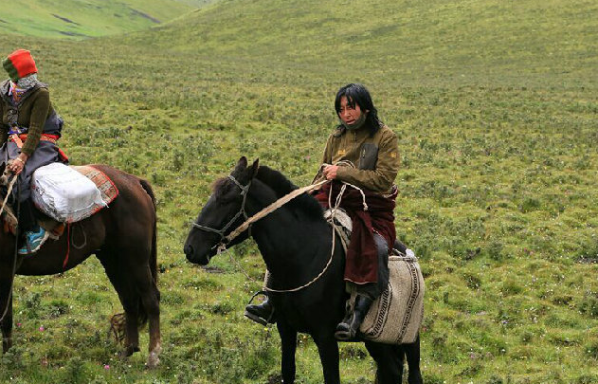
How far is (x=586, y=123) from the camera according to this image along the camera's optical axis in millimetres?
31955

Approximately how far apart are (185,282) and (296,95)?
1118 inches

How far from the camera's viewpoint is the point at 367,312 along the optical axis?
292 inches

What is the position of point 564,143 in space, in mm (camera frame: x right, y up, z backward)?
(10977, 2010, -27713)

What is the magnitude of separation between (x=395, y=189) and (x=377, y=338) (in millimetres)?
1683

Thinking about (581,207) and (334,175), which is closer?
(334,175)

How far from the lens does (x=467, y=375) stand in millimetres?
10010

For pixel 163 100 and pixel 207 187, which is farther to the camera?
pixel 163 100

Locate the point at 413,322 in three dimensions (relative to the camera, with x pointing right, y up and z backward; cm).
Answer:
(132, -150, -775)

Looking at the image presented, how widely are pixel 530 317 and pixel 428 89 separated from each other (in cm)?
3515

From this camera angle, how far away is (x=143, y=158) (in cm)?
2159

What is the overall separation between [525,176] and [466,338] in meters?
12.1

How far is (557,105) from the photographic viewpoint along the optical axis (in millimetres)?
37988

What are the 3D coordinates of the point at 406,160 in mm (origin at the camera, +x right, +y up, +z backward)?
(3854, 1133, -24010)

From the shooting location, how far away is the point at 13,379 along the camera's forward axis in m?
8.45

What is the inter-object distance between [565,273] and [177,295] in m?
7.90

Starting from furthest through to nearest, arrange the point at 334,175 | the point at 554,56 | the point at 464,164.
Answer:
1. the point at 554,56
2. the point at 464,164
3. the point at 334,175

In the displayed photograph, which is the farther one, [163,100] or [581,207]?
[163,100]

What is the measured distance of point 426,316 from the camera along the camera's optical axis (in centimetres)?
1196

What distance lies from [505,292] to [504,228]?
3.92 m

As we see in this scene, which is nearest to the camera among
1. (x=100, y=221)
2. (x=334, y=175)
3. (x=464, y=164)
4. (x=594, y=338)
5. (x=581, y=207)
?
(x=334, y=175)

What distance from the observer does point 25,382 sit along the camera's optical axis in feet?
27.5

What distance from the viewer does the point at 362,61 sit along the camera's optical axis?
6998 cm
